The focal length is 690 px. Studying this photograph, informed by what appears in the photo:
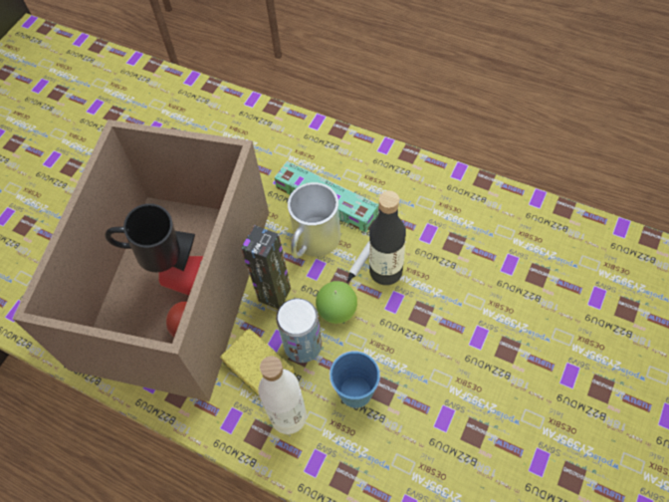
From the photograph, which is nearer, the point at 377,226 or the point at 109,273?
the point at 377,226

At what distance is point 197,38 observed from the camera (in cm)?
268.4

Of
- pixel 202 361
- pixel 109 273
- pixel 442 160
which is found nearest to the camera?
pixel 202 361

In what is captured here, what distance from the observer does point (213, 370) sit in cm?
114.0

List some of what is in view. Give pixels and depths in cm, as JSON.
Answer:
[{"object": "can", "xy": [300, 330], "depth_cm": 107.3}, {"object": "cup", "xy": [354, 377], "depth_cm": 115.5}, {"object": "box", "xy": [267, 266], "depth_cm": 108.4}, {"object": "bottle", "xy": [387, 241], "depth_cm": 111.3}]

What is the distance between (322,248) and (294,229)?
0.208 feet

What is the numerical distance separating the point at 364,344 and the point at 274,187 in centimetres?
37.0

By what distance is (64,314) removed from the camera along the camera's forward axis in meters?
1.115

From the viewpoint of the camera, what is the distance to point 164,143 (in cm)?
117.8

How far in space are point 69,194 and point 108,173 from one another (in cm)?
23.8

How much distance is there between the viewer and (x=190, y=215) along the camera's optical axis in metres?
1.329

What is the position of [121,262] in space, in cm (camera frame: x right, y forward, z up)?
(-39.8, 128.5, -2.2)

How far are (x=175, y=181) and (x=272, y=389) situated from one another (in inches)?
19.47

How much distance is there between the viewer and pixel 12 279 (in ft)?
4.202

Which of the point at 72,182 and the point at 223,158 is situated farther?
the point at 72,182

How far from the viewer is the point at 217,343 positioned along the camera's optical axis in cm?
113.6

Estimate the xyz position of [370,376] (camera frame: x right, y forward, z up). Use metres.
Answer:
(0.058, 1.123, -0.203)

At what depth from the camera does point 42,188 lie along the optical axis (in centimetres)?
138.2
